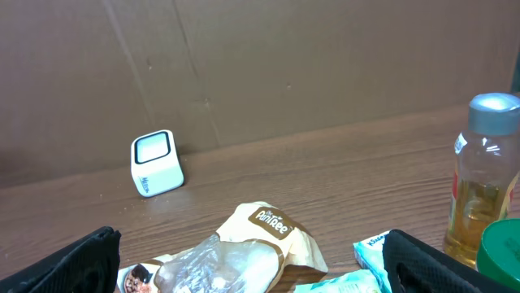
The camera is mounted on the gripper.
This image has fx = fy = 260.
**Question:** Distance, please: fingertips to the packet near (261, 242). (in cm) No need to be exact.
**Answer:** 22

